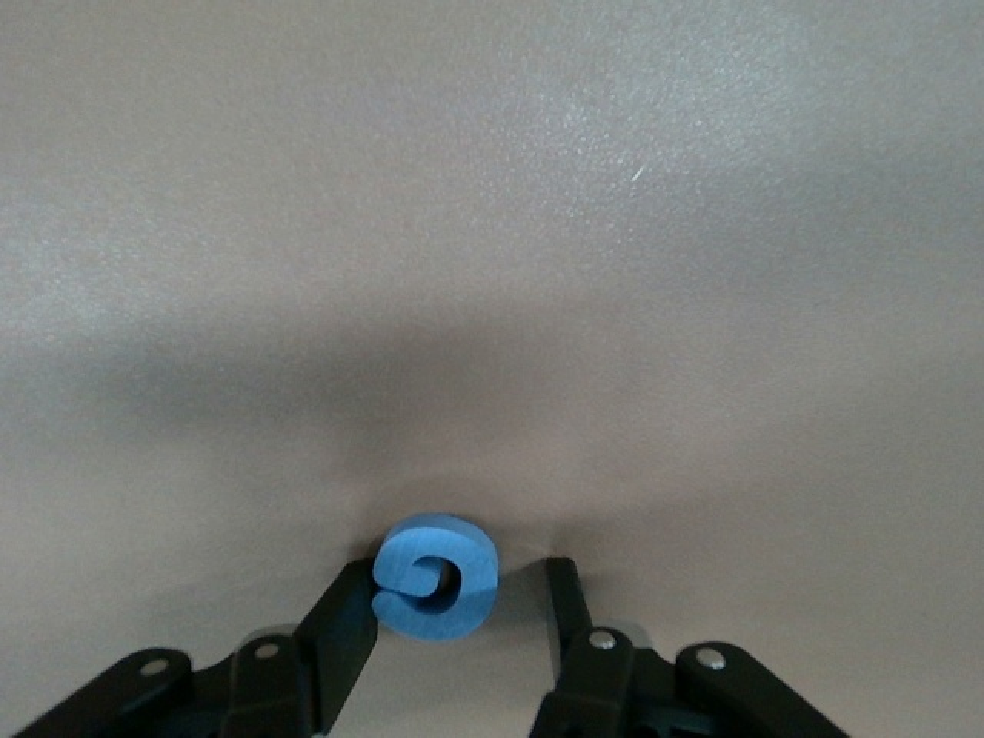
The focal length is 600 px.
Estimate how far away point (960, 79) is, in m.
0.133
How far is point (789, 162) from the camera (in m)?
0.135
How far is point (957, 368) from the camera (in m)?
0.145
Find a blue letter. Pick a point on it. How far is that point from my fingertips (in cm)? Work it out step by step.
Where the fingertips would meet: pixel (456, 588), depth ≈ 16.4 cm
Blue letter: pixel (434, 577), depth ≈ 14.6 cm
Forward = object depth − fingertip depth = 14.6 − 16.4 = -1.8 cm
Right of the fingertips ≈ -0.4 cm
Down from the fingertips ≈ -0.9 cm
Straight-line distance = √(forward² + right² + down²) = √((-1.8)² + (-0.4)² + (-0.9)²) = 2.1 cm
